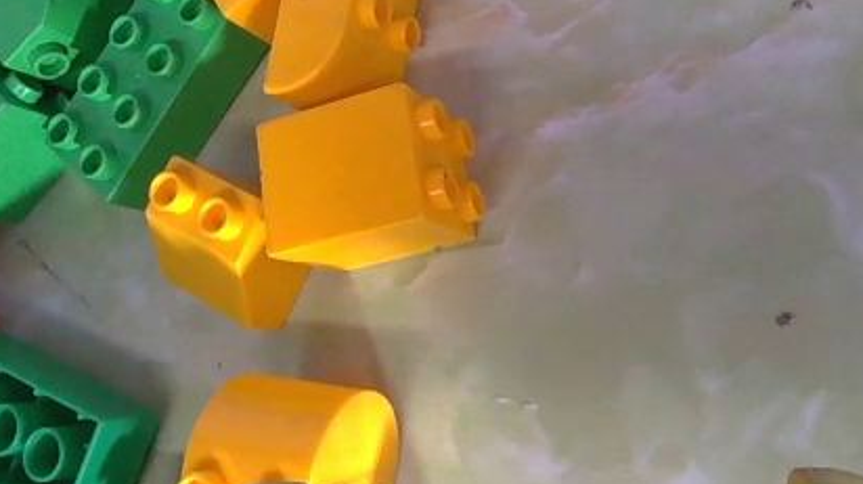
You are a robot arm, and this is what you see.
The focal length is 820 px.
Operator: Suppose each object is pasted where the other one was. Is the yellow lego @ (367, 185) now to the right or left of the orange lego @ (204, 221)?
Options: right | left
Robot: left
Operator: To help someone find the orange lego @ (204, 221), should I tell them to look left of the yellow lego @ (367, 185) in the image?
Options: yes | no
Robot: yes
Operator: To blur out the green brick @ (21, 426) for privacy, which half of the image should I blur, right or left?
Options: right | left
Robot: left
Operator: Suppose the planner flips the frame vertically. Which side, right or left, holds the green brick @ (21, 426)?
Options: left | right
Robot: left
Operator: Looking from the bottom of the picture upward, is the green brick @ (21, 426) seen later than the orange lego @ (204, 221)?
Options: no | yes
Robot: no
